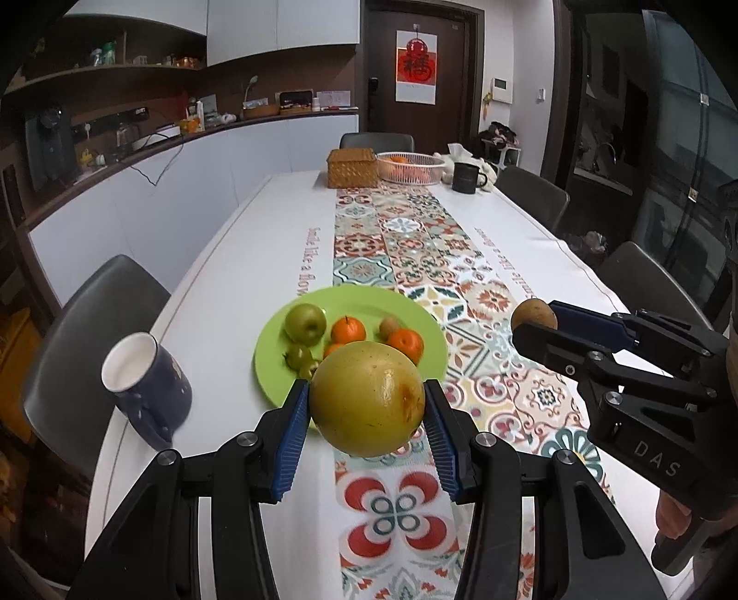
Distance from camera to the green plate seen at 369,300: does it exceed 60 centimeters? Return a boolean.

false

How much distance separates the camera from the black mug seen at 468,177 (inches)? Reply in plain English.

The camera sees the black mug seen at 468,177 at a depth of 31.9 inches.

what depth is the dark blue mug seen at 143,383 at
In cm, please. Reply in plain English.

The dark blue mug seen at 143,383 appears at a camera distance of 19.8 centimeters.

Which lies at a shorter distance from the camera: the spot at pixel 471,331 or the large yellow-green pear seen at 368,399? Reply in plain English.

The spot at pixel 471,331 and the large yellow-green pear seen at 368,399 differ in depth, and the closer of them is the large yellow-green pear seen at 368,399.

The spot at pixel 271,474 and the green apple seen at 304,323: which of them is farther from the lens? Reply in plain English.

Of the spot at pixel 271,474 and the green apple seen at 304,323, the one with the larger depth is the green apple seen at 304,323.

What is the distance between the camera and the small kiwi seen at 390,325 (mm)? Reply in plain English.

Looking through the camera, the small kiwi seen at 390,325 is about 336 millimeters away.

